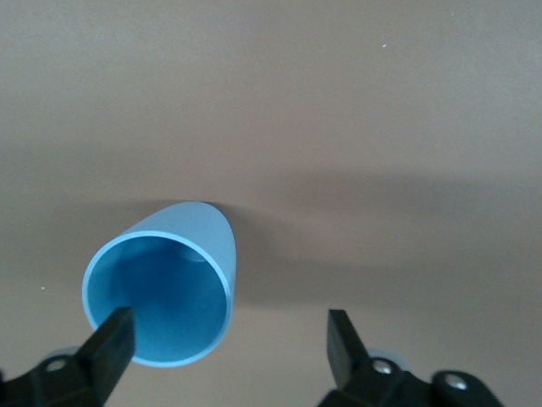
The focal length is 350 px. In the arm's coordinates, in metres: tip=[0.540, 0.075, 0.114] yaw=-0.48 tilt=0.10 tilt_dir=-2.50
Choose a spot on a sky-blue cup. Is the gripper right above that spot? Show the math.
Sky-blue cup: at (169, 267)
Going straight down, the gripper lands at: (238, 295)
Error right in the image ≈ -0.060 m
Error up in the image ≈ -0.019 m, ignoring height (the point only appears above the landing spot because of the viewpoint)
Image right, in the arm's axes = (cos(yaw), sin(yaw)) = (cos(-0.48), sin(-0.48)) = (0.887, -0.462)
Image up, in the arm's axes = (-sin(yaw), cos(yaw)) = (0.462, 0.887)
Move = error right * image right + error up * image up = -0.060 * (0.887, -0.462) + (-0.019) * (0.462, 0.887) = (-0.062, 0.011) m
New position = tip + move = (0.540, 0.075) + (-0.062, 0.011) = (0.478, 0.086) m
Distance to move = sqrt((-0.062)^2 + 0.011^2) = 0.063 m
Lined up (within 0.02 m)? 0.063 >= 0.02, so no
